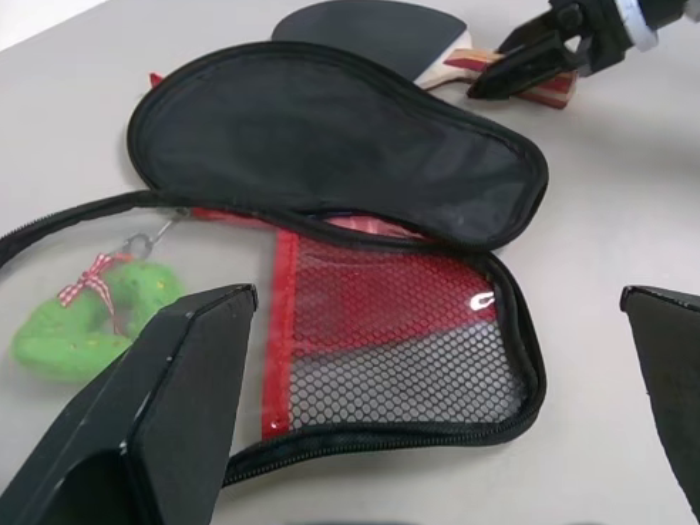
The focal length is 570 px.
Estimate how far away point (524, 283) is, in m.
0.276
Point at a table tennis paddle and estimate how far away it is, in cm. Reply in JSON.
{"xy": [421, 43], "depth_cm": 44.8}
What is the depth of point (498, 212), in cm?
30.7
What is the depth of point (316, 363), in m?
0.239
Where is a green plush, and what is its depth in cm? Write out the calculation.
Pixel: (61, 345)
Endpoints: (34, 371), (155, 263)
Span in the image = √((155 − 34)² + (371 − 263)²) = 162 px
Actual span ≈ 7.0 cm
Distance from the camera = focal length × actual span / span in the image = 570 × 7.0 / 162 = 24.6 cm
